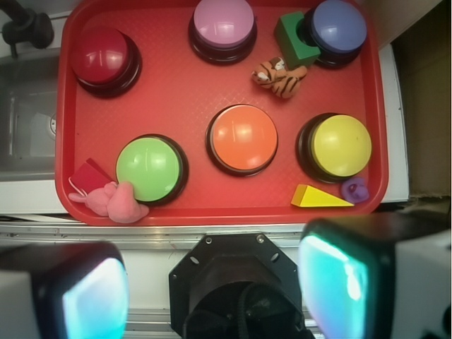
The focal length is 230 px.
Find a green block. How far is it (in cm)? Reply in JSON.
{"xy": [296, 41], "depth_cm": 26.8}
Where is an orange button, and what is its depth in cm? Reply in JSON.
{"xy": [242, 138], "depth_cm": 26.8}
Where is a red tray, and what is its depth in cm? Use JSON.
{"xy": [177, 92], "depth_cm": 29.6}
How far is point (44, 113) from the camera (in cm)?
30.9
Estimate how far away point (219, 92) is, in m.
0.296
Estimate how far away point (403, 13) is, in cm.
23.6
